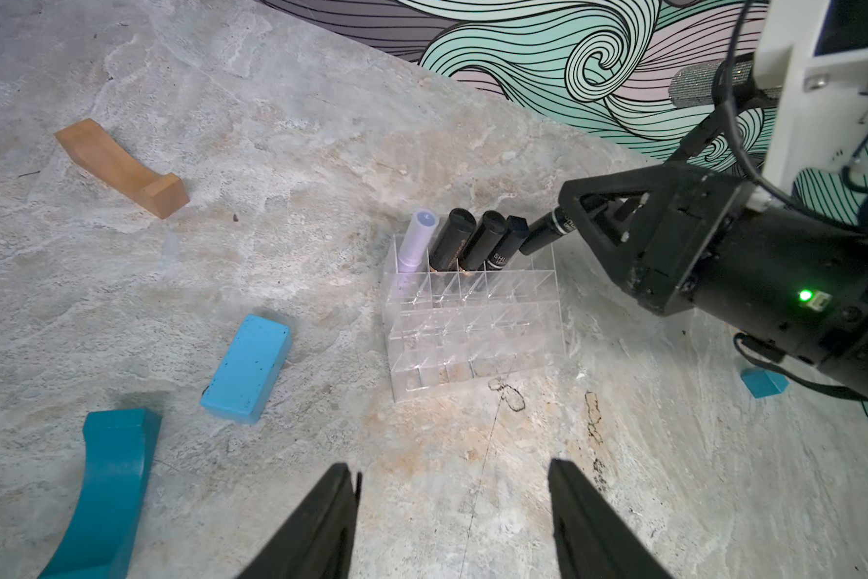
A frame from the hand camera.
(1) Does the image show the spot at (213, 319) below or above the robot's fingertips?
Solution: above
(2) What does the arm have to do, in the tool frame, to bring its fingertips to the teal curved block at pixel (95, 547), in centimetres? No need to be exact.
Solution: 17 centimetres to the left / 8 centimetres down / 3 centimetres forward
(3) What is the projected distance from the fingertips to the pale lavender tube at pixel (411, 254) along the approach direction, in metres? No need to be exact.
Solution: 0.15 metres
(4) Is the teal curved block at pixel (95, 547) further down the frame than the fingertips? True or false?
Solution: true
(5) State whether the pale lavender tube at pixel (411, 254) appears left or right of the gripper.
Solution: left
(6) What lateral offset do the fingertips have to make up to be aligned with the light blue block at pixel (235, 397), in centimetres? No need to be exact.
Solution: 13 centimetres to the left
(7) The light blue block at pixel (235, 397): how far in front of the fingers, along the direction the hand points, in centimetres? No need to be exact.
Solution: 8 centimetres
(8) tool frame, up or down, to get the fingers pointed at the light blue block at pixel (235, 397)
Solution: down
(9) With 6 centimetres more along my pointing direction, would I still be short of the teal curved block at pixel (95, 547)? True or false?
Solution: false
